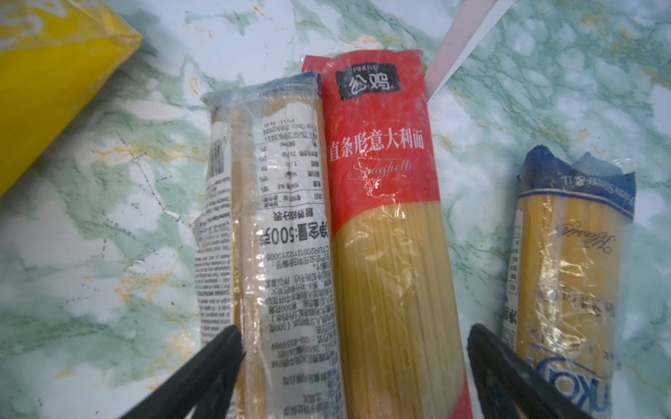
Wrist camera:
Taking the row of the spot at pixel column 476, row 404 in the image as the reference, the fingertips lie above it.
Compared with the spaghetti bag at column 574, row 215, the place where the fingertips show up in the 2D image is lower.
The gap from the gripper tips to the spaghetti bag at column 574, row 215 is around 15.1cm.
